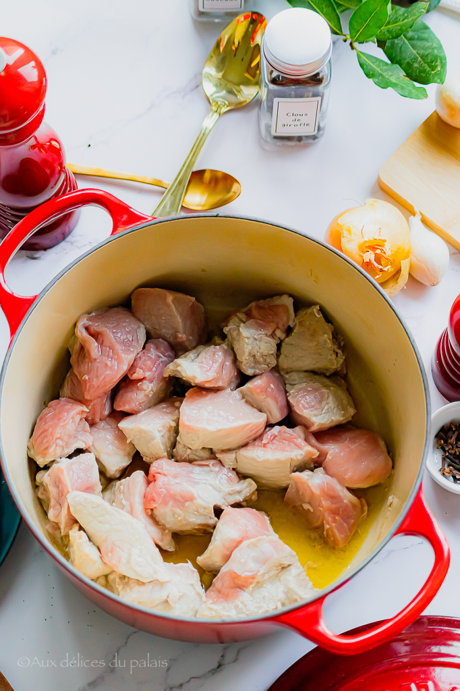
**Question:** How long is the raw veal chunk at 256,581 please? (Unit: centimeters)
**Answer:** Approximately 6.4 cm

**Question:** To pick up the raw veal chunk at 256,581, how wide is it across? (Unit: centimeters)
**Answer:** Approximately 4.1 cm

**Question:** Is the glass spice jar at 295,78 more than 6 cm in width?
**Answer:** No

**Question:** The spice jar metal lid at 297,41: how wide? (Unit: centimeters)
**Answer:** Approximately 4.3 cm

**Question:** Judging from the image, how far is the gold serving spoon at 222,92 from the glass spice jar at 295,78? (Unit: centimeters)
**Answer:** Approximately 7.3 cm

